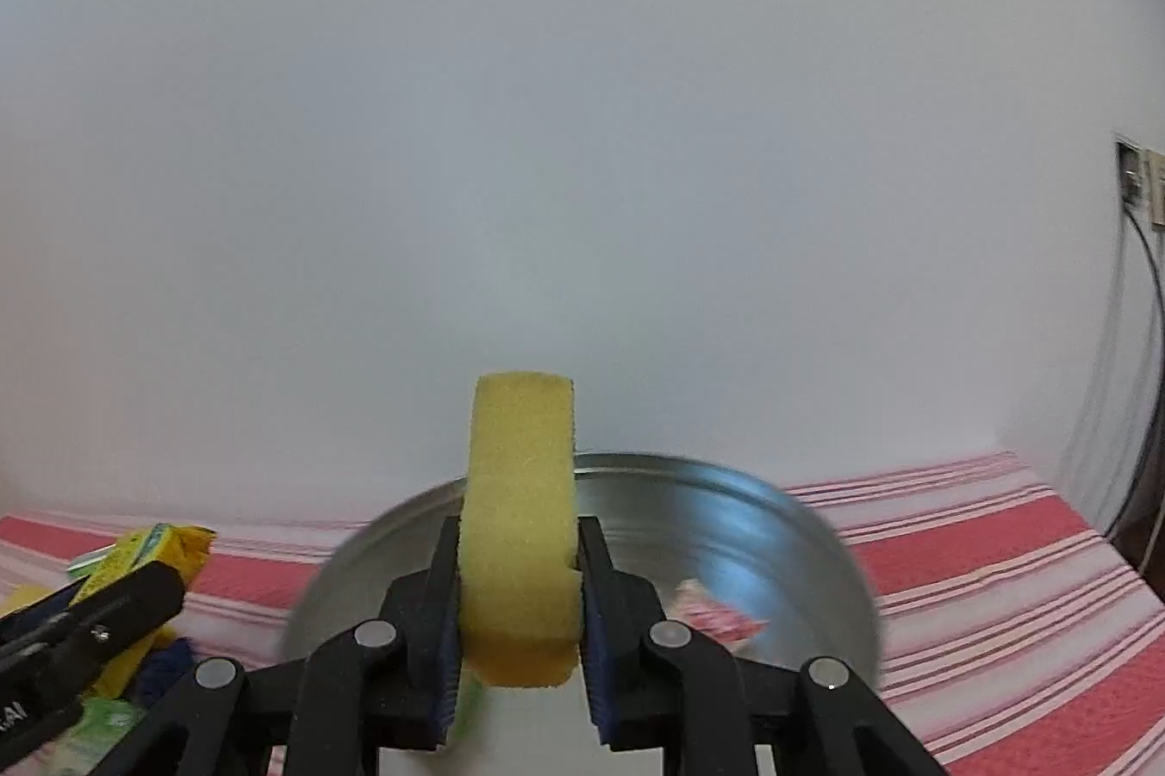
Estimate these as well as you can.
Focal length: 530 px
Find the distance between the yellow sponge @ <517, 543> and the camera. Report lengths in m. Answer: The depth is 0.099 meters.
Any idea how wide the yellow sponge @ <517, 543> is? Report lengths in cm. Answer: I'd put it at 2.3 centimeters.
